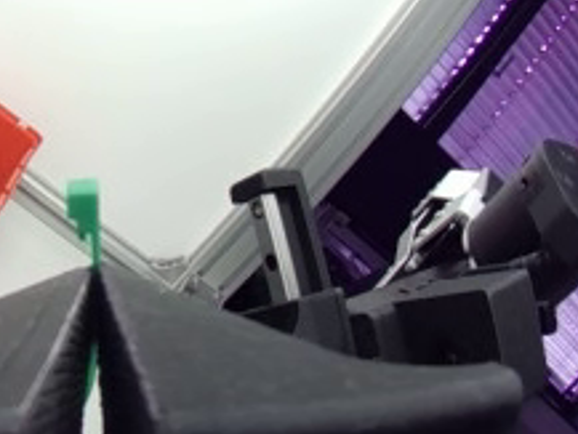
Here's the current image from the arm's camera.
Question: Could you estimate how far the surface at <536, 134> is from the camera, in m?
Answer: 2.861 m.

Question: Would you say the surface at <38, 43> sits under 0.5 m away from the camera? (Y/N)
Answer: N.

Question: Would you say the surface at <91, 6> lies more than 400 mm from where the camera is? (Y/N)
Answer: Y.

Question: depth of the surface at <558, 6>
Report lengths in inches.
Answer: 104.2 in.

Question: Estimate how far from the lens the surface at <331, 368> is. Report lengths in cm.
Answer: 5.6 cm.

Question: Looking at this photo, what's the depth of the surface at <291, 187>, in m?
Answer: 0.223 m.

